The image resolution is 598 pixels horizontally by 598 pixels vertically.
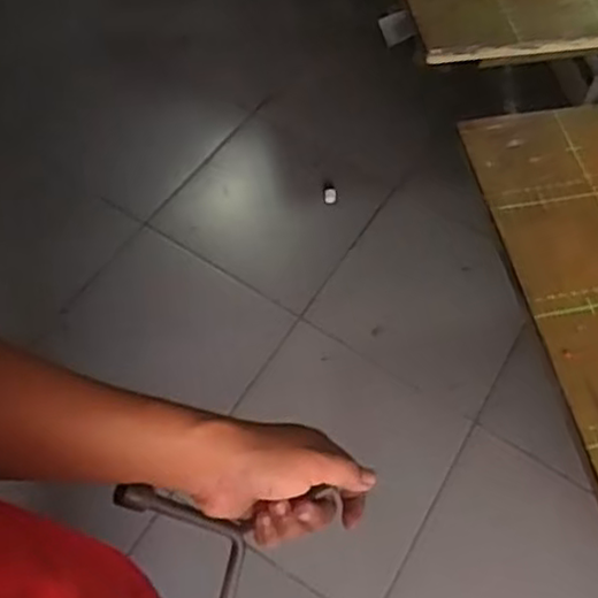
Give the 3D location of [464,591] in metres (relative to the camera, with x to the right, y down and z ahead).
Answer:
(0.286, 0.486, 1.380)

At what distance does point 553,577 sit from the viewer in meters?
1.361

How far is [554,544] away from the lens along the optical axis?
4.554ft

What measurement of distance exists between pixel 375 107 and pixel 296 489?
59.43 inches

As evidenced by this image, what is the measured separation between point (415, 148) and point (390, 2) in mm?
466

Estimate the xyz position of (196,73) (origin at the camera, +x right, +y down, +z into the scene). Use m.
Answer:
(-0.261, -0.575, 1.915)

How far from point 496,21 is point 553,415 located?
0.933 m

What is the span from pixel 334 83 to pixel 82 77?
633 millimetres

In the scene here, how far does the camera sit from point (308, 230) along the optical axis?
5.697 feet

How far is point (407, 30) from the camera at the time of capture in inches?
76.27

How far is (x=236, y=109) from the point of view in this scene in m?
1.908

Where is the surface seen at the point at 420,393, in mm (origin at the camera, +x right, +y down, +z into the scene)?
(241, 179, 1533)

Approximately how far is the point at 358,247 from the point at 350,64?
0.548 m

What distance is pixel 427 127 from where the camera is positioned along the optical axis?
183.1 cm

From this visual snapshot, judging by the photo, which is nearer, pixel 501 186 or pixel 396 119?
pixel 501 186

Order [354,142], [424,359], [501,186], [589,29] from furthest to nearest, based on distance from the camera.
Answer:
1. [354,142]
2. [424,359]
3. [589,29]
4. [501,186]

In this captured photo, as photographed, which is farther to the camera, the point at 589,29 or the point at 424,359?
the point at 424,359

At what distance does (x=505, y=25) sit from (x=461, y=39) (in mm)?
60

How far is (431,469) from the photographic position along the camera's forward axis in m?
1.490

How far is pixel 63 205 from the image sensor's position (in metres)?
1.950

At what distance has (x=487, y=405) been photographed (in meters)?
1.501

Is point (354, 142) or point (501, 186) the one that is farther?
point (354, 142)

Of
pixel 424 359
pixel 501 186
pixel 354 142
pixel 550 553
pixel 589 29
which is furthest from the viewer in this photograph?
pixel 354 142
